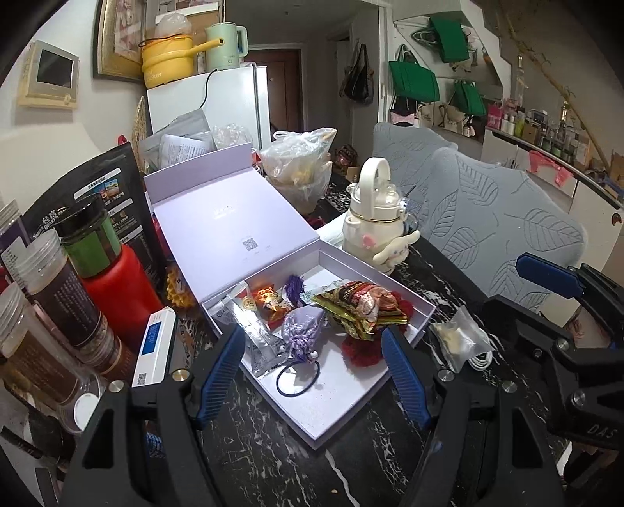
| the red flask located at <116, 280> → the open lavender box located at <364, 273> length | 0.34 m |
| d(the white-blue carton located at <154, 346>, the small red-gold packet located at <268, 302>) | 0.17 m |
| the shiny snack packet located at <359, 306>-the small red-gold packet located at <268, 302> closer to camera | The shiny snack packet |
| the open lavender box located at <364, 273> distance from viewpoint | 0.36 m |
| further back: the white-blue carton located at <154, 346> or the grey chair located at <499, 218> | The grey chair |
| the white cartoon-dog bottle located at <376, 218> distance from lens | 0.32 m |
